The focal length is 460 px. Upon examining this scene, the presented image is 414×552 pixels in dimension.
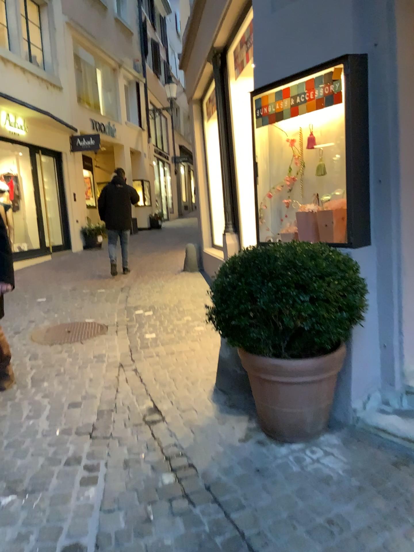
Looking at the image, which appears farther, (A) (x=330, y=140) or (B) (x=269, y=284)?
(A) (x=330, y=140)

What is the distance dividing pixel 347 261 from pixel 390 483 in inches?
39.9

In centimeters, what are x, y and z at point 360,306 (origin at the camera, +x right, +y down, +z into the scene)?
(76, 18, 227)

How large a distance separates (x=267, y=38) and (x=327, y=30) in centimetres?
44

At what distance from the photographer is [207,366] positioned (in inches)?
134

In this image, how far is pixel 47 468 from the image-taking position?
2215 millimetres

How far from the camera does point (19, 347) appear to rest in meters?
4.01

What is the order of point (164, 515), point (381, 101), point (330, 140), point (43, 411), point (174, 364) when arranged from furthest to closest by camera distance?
1. point (174, 364)
2. point (43, 411)
3. point (330, 140)
4. point (381, 101)
5. point (164, 515)

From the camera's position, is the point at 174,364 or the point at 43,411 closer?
the point at 43,411

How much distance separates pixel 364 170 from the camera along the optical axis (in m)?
2.36

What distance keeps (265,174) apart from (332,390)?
4.74 feet

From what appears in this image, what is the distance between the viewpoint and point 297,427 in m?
2.29

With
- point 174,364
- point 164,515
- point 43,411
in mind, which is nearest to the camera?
point 164,515

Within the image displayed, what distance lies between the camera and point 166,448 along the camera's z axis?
2340 millimetres

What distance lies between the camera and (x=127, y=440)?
2.45 metres

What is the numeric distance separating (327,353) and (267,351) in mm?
302

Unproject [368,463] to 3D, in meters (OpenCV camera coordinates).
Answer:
(0.75, 0.90, 2.12)

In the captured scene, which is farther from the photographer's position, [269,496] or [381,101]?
[381,101]

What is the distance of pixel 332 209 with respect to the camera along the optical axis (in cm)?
255

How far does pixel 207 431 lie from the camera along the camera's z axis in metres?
2.49

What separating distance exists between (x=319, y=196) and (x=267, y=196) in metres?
0.47

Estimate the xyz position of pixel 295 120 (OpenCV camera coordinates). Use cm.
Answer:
(55, -91, 280)

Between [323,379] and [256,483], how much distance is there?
572 millimetres
